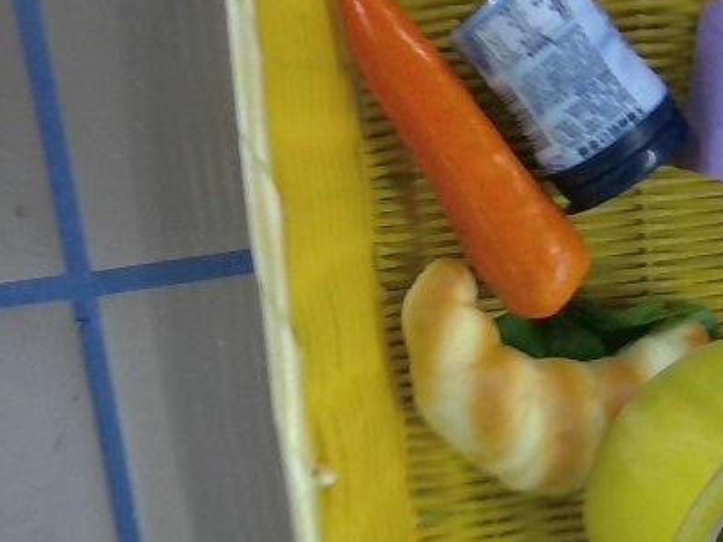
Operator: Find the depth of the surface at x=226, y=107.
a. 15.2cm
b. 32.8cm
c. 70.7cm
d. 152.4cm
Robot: b
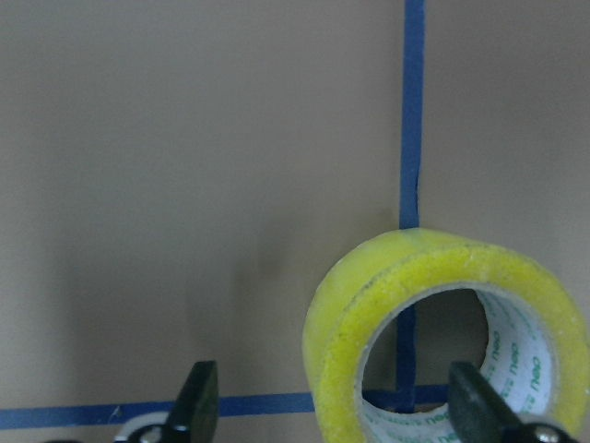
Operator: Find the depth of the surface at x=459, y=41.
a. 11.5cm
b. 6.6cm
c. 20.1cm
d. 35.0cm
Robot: c
